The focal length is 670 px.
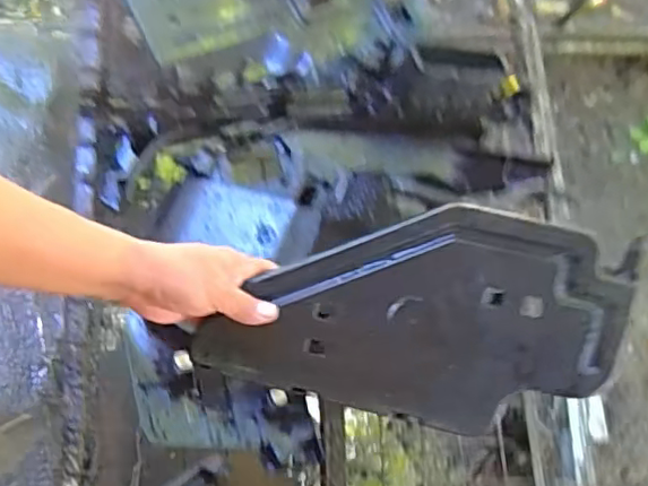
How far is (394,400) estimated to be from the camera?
0.61 meters

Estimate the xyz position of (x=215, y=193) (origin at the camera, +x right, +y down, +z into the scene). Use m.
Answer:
(-0.135, -0.058, 0.826)

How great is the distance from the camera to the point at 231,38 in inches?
37.58

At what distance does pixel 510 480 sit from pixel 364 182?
3.779 feet

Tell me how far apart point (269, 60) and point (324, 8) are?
115 mm

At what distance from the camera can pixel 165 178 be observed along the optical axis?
877mm

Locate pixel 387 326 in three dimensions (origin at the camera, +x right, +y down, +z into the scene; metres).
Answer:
(0.050, 0.073, 0.591)

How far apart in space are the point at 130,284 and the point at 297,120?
0.45 metres

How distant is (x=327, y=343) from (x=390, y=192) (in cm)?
27.3

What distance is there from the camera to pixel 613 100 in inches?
85.91

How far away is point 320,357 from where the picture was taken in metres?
0.60

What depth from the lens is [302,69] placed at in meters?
0.94

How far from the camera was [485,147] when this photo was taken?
0.93 meters

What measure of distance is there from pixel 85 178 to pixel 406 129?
1.395 feet

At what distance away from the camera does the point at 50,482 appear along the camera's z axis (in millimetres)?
1251

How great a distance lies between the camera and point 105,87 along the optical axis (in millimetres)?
827

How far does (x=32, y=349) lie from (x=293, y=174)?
2.606ft

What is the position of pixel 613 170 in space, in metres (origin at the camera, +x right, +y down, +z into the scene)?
(0.743, -0.168, 2.101)
